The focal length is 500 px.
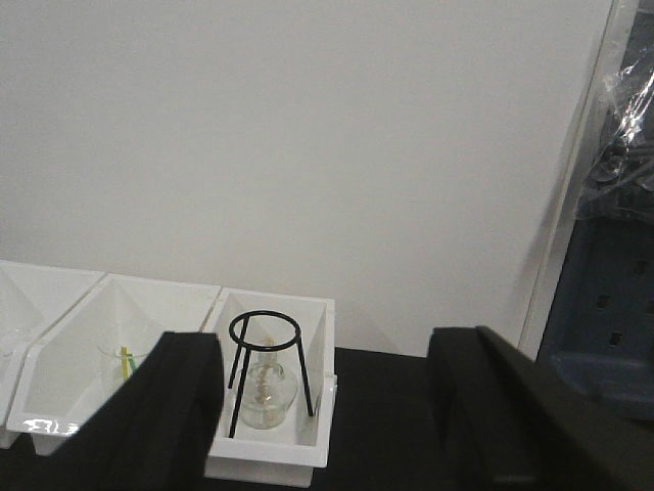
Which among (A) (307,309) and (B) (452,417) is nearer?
(B) (452,417)

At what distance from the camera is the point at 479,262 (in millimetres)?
731

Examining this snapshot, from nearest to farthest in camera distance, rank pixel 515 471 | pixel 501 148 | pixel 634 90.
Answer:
1. pixel 515 471
2. pixel 634 90
3. pixel 501 148

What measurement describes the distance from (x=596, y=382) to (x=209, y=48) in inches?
26.56

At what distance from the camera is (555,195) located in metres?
0.70

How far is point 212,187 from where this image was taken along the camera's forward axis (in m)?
0.71

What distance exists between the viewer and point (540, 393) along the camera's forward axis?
3.30 inches

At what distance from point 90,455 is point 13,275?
0.74 meters

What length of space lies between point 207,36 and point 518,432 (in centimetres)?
65.4

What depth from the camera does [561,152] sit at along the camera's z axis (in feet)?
2.22

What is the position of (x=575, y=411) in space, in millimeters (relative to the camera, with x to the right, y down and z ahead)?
(38, 28, 79)

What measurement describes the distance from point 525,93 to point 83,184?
2.008ft

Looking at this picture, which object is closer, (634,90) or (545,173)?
(634,90)

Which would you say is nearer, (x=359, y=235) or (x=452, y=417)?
(x=452, y=417)

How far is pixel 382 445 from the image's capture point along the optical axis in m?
0.60

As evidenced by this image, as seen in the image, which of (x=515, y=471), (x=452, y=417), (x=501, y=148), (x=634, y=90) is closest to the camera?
(x=515, y=471)

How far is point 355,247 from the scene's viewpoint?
731 mm

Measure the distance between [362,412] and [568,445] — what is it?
2.015ft

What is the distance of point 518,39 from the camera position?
2.076ft

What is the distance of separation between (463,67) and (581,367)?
0.45m

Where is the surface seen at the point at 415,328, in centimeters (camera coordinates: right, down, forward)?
(13.5, 15.1, 77.2)

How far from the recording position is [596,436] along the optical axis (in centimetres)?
7.2

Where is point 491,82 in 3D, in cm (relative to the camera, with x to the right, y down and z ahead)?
(21.0, -19.0, 65.0)
